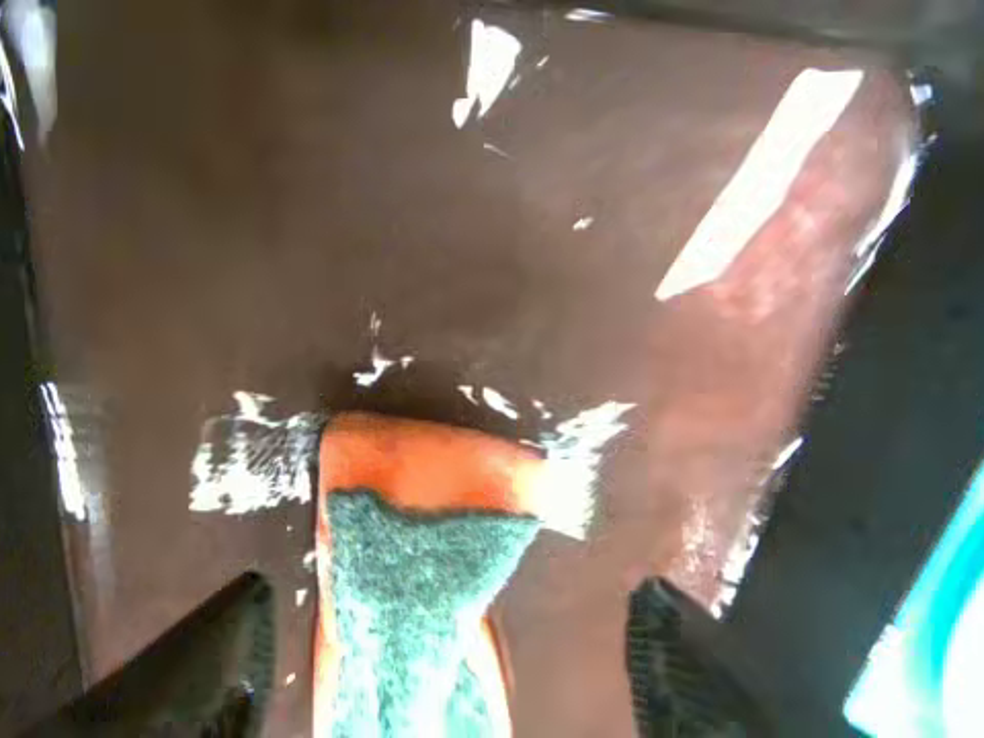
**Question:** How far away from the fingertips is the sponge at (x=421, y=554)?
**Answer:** about 3.4 centimetres

